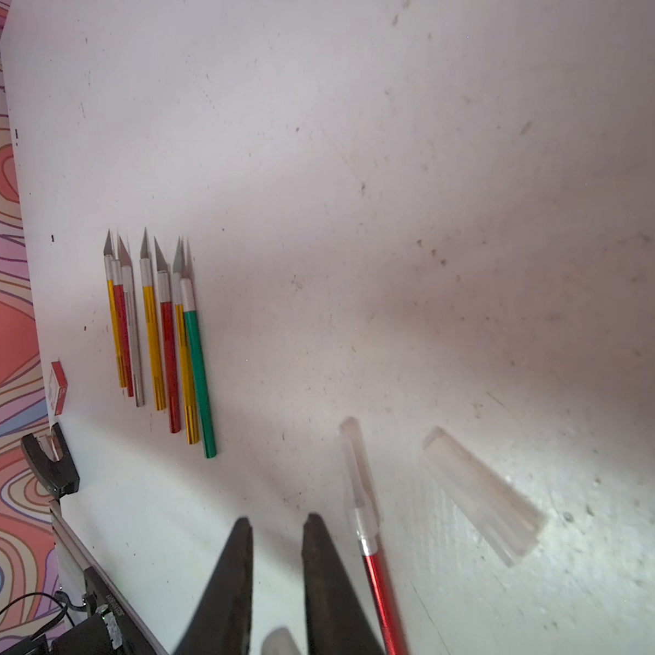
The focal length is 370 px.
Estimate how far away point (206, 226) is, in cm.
23.5
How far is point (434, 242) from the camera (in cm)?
13.5
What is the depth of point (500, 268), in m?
0.12
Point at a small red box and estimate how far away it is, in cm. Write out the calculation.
Pixel: (59, 385)
Opposite edges: (56, 415), (60, 362)
Size in pixels = √((60 − 56)² + (415 − 362)²) = 53 px
True size ≈ 7.2 cm
Distance from the camera = focal length × true size ÷ size in pixels = 370 × 7.2 ÷ 53 = 50.3 cm
